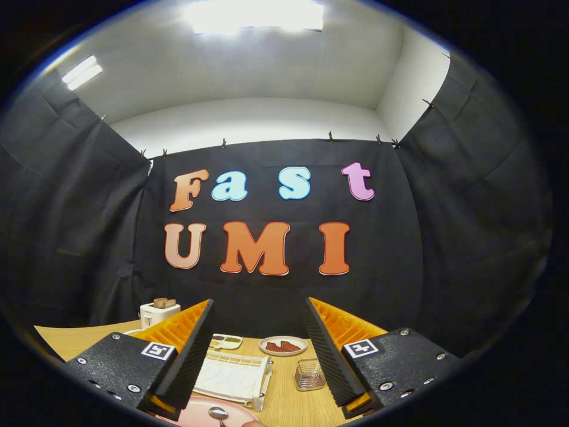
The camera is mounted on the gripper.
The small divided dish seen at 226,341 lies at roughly 0.61 m from the camera.
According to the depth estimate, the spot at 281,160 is 1.16 m from the camera.
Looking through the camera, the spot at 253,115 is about 1.74 m away.
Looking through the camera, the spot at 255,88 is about 1.79 m away.
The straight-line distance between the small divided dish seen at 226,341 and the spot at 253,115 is 2.10 m.
